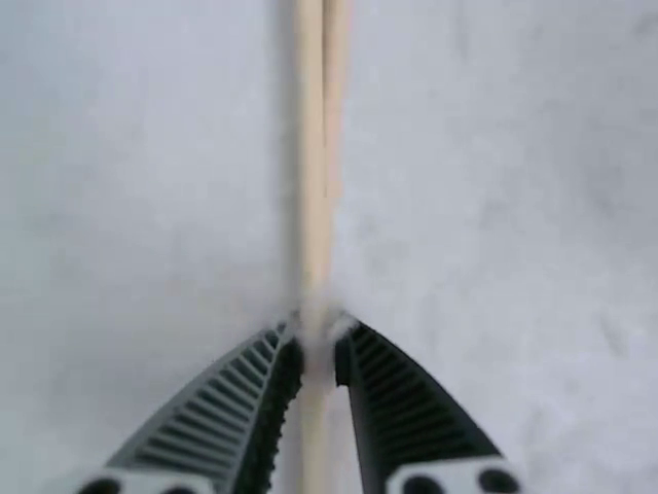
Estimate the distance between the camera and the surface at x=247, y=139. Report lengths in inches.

4.6

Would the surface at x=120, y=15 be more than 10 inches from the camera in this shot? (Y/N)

N.

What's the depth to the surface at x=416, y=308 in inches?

4.8

